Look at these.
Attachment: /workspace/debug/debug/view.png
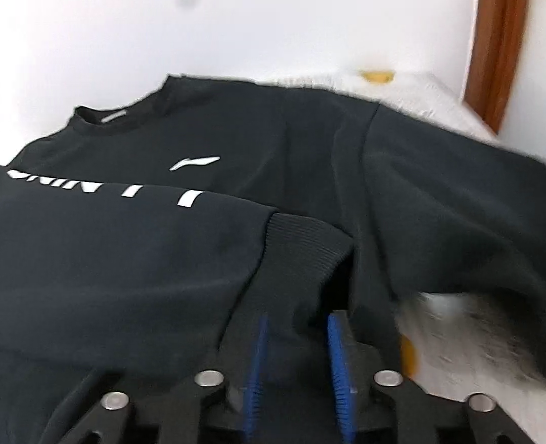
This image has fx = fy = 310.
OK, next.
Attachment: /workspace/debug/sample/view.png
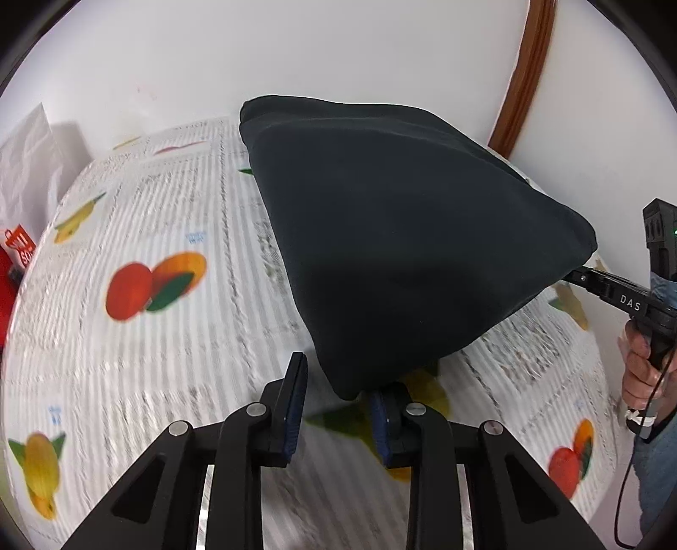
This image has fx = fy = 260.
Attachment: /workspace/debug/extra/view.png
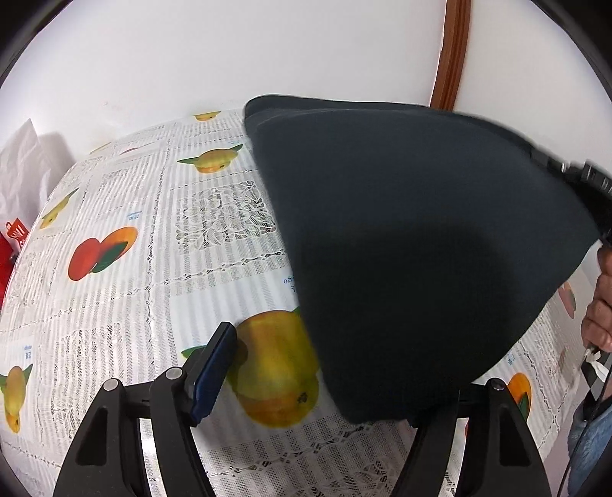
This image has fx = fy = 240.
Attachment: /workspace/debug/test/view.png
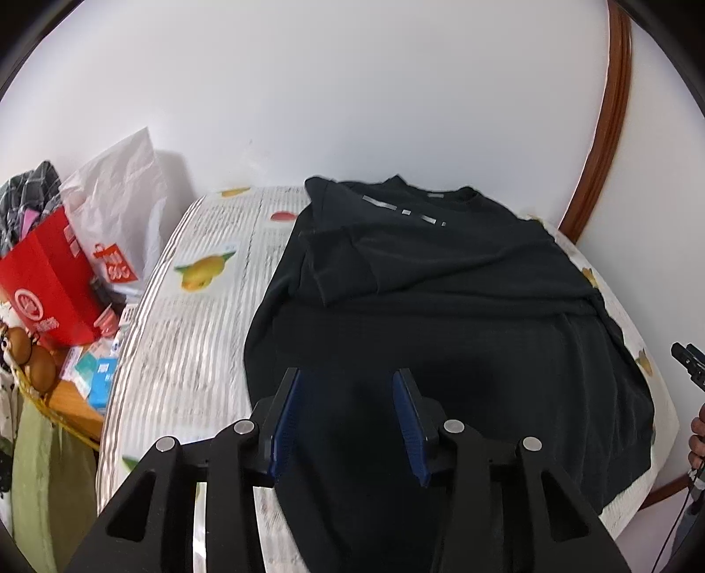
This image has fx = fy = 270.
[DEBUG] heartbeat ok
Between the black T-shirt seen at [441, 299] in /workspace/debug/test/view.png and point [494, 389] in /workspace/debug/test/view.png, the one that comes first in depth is point [494, 389] in /workspace/debug/test/view.png.
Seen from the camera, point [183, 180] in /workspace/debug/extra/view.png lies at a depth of 208mm.
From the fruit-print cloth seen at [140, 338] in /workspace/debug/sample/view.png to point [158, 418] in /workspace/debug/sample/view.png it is 50mm.
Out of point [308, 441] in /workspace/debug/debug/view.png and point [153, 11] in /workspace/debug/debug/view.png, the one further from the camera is point [153, 11] in /workspace/debug/debug/view.png.
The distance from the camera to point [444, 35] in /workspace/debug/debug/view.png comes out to 329mm.
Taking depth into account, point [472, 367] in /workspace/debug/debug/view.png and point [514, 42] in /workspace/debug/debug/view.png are 407mm apart.
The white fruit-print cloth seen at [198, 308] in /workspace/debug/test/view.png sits 258mm from the camera.
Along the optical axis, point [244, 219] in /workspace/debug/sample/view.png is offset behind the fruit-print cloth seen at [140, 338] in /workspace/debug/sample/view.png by 69mm.
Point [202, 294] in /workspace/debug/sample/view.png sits 145mm from the camera.
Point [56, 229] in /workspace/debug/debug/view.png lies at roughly 222mm from the camera.
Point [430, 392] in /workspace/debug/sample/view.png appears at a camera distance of 128mm.
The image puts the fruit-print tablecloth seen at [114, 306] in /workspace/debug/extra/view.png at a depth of 116mm.
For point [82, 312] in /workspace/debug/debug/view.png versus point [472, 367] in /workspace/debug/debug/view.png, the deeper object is point [82, 312] in /workspace/debug/debug/view.png.
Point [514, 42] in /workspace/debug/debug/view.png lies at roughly 268mm from the camera.
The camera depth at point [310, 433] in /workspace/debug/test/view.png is 186mm.
